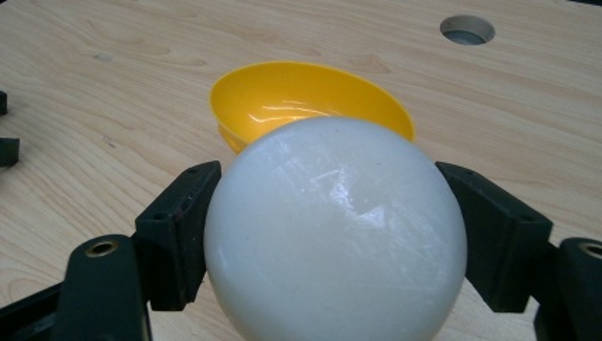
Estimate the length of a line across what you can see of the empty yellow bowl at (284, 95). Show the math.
Physical span ~ 11.0 cm
Edge pixels: (212, 110), (392, 97)
Span in pixels = sqrt((392 - 212)**2 + (110 - 97)**2) = 180 px
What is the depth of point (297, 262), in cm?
6.5
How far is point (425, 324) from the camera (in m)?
0.063
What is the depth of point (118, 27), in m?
0.351
